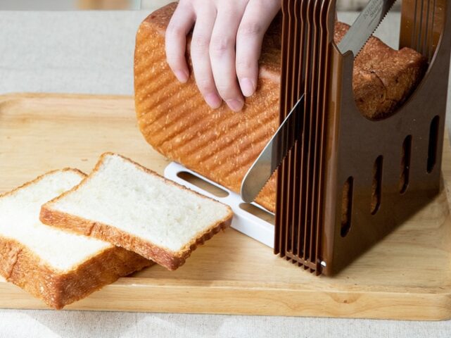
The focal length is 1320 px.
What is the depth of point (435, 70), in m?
0.91
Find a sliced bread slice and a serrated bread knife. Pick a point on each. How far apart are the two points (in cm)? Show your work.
Sliced bread slice: at (138, 212), depth ≈ 89.0 cm
Serrated bread knife: at (370, 17), depth ≈ 83.8 cm
Offset across the image ≈ 19.9 cm
Depth offset = 89.0 − 83.8 = 5.2 cm
Distance = √(offset across the image² + depth offset²) = √(19.9² + 5.2²) = 20.6 cm
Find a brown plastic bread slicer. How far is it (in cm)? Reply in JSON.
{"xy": [336, 137], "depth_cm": 82.6}
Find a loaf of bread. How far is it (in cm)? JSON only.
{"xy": [258, 117], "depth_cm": 89.9}
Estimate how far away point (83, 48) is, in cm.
118.6
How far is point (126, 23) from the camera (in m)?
1.23
